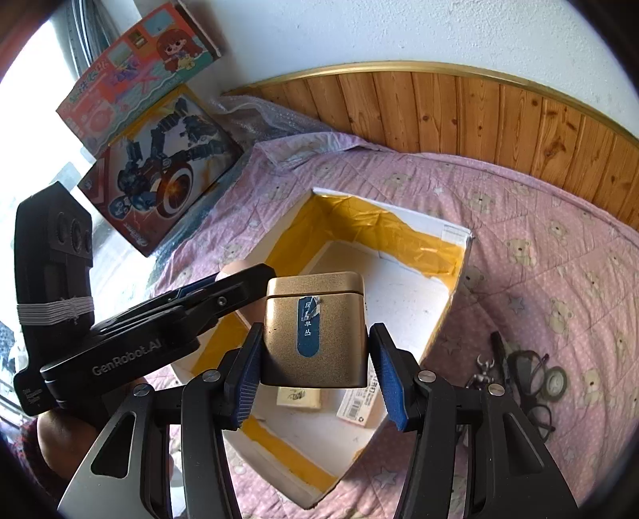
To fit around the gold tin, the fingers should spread 4.5cm.
